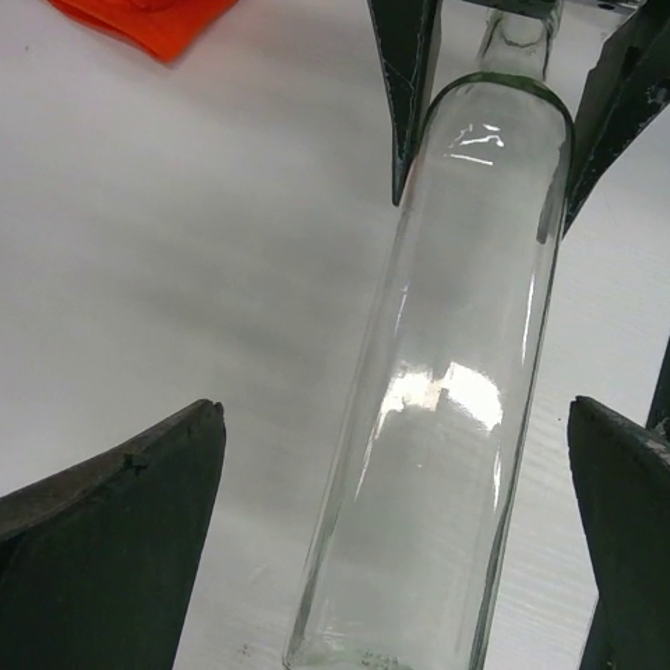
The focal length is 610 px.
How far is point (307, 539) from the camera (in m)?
0.279
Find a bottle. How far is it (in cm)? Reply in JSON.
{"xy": [406, 550], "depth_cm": 15.8}
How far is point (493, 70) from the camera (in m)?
0.214
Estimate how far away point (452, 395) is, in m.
0.172
